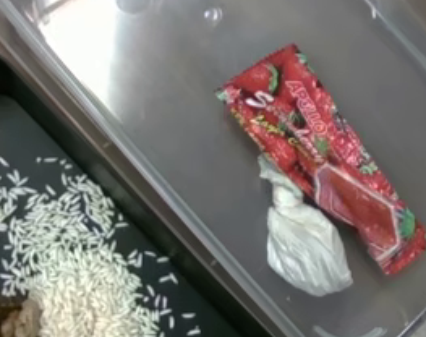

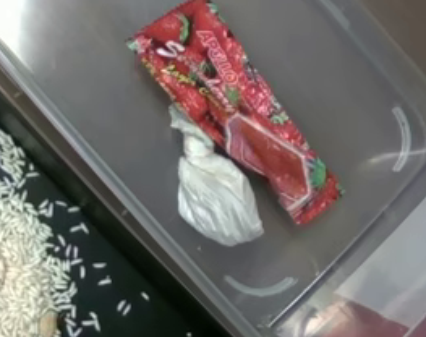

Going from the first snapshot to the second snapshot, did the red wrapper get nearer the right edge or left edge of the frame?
left edge

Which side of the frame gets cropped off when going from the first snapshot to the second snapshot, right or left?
left

